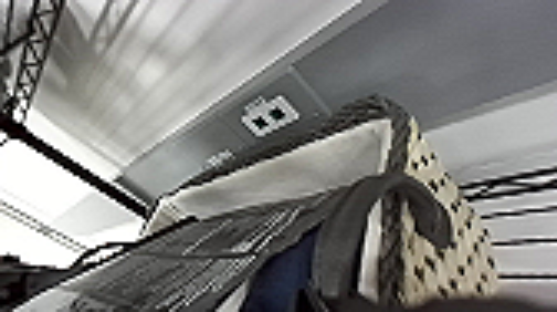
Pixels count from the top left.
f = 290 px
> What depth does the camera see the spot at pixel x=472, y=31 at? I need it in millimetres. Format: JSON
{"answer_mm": 192}
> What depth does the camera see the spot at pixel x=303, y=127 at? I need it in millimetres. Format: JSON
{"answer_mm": 316}
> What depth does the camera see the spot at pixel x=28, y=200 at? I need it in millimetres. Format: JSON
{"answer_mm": 1179}
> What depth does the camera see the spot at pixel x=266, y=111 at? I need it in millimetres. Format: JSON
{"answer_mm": 315}
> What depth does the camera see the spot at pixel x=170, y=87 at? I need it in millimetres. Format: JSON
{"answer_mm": 420}
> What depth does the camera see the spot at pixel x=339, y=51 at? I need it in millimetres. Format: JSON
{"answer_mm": 236}
